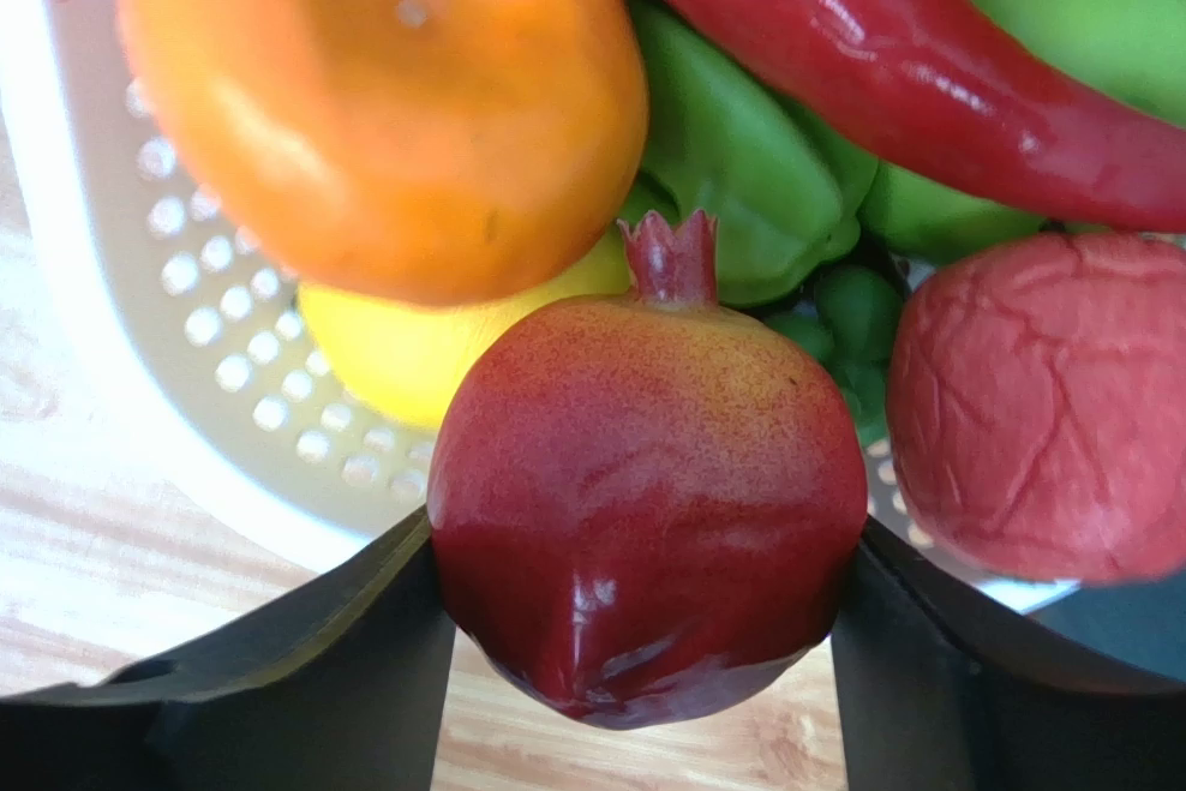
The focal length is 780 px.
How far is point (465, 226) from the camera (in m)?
0.116
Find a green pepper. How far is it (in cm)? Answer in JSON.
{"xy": [746, 180], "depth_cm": 14.4}
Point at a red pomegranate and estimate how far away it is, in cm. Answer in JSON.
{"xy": [646, 432], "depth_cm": 10.3}
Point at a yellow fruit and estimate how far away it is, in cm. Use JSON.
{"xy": [394, 352], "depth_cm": 17.0}
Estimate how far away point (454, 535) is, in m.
0.113
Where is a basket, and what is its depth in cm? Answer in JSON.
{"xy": [186, 306], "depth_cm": 16.3}
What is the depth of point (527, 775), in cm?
32.2
